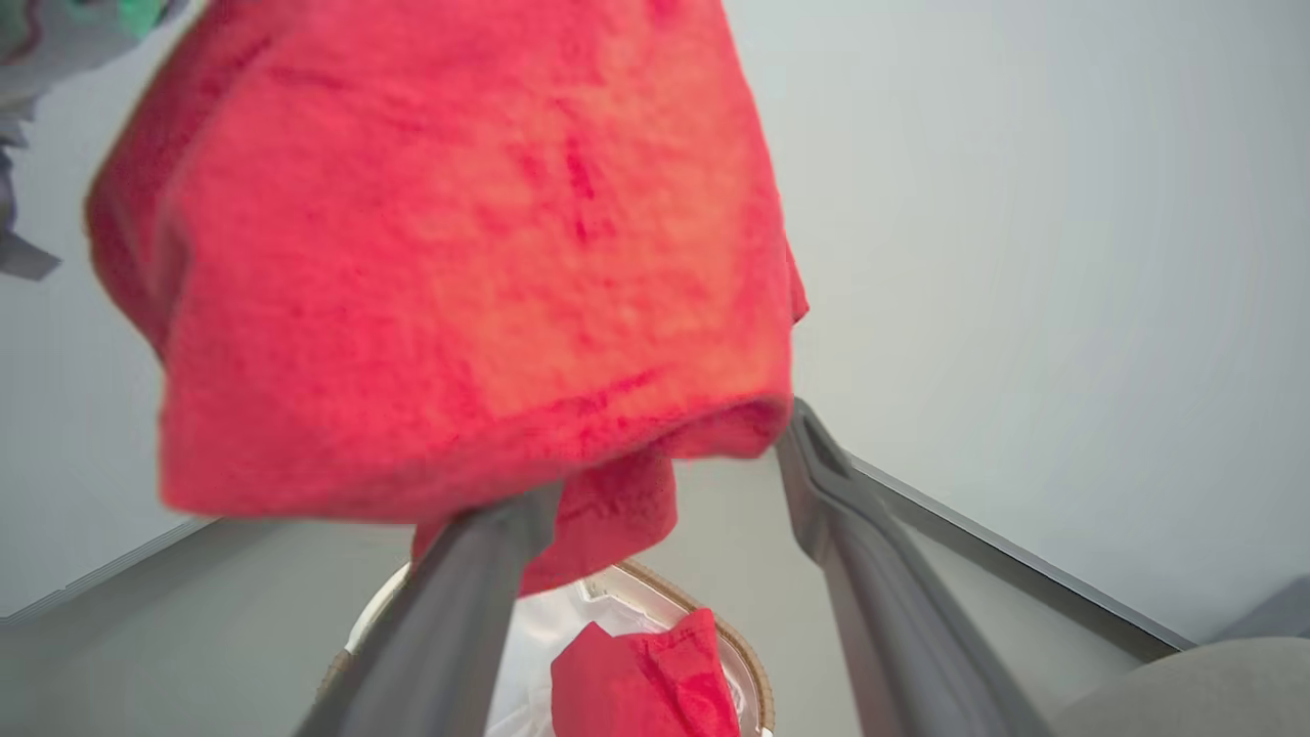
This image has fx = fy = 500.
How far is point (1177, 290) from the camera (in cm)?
42.0
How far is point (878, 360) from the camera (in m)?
0.607
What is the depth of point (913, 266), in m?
0.542
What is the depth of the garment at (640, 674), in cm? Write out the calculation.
Physical size ≈ 12.5 cm
Opposite edges: (551, 677), (723, 672)
Size in pixels = √((723 − 551)² + (677 − 672)²) = 172 px
Depth = focal length × physical size ÷ size in pixels = 500 × 12.5 ÷ 172 = 36.3 cm
